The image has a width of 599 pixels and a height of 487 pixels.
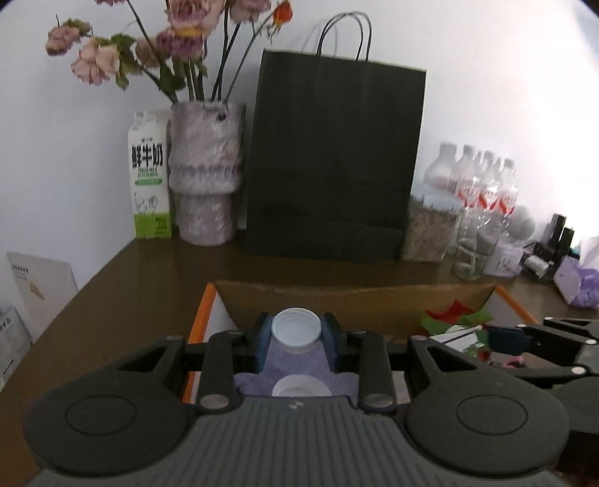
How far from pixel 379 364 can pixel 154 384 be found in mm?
65

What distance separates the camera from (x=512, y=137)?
457 millimetres

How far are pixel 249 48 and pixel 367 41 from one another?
0.217 meters

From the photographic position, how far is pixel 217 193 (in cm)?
42.2

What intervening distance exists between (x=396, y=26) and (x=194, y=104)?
1.314 feet

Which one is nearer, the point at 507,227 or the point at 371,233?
the point at 371,233

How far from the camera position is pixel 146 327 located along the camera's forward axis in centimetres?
27.6

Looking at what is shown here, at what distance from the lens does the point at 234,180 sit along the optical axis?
42.9cm

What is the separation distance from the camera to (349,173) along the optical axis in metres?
0.406

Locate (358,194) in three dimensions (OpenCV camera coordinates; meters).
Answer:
(0.094, -0.086, 0.418)

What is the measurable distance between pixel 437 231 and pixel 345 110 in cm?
25.8

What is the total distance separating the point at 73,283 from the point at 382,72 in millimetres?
939

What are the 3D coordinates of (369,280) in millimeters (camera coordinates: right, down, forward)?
(112, 45, 423)

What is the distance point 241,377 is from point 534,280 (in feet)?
2.019

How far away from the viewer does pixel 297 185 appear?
41.7 cm

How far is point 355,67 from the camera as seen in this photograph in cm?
34.4

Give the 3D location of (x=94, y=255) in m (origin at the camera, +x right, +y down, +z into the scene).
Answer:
(-0.541, 0.012, 0.606)

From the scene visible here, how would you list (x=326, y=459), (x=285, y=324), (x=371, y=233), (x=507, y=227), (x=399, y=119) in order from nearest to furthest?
(x=326, y=459)
(x=285, y=324)
(x=399, y=119)
(x=371, y=233)
(x=507, y=227)

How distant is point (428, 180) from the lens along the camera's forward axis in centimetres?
51.5

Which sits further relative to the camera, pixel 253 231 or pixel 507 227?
pixel 507 227

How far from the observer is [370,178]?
1.332 feet

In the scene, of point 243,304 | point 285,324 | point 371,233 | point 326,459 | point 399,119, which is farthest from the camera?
point 371,233

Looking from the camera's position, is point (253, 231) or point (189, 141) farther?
point (253, 231)
